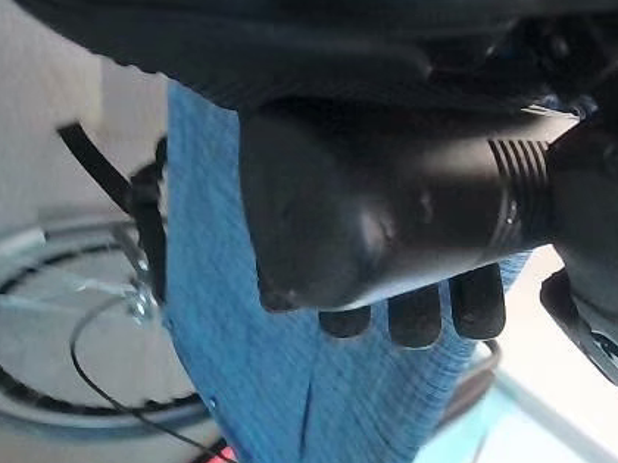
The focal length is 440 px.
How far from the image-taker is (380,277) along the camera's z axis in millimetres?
67

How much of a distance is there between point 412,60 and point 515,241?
1.62 inches

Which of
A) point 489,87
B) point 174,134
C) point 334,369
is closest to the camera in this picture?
point 489,87

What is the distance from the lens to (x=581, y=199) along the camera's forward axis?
0.220ft

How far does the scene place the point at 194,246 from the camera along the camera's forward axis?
308 millimetres

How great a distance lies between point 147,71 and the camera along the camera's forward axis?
0.071 meters

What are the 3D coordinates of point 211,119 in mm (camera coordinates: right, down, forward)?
(-49, -59, 253)

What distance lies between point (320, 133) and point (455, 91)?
25 mm

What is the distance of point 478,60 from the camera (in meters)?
0.060

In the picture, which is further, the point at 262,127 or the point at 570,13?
the point at 262,127

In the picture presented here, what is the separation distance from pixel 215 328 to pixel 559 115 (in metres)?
0.268

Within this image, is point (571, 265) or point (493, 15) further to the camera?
point (571, 265)

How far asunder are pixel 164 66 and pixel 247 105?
0.55 inches

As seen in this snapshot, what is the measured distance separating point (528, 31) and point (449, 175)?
0.076 feet

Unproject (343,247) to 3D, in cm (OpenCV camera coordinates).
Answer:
(0.5, 0.2, 6.7)

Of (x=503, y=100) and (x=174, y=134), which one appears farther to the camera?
(x=174, y=134)

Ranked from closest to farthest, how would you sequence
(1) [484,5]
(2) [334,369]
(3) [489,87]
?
1. (1) [484,5]
2. (3) [489,87]
3. (2) [334,369]

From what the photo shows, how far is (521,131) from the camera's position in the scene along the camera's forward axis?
8.1 cm

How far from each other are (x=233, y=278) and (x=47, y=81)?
23.36 inches

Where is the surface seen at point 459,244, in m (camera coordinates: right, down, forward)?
(0.026, 0.002, 0.073)

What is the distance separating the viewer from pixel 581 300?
0.079 metres

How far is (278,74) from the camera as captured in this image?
0.066m

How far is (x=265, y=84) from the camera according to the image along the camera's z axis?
6.9 cm
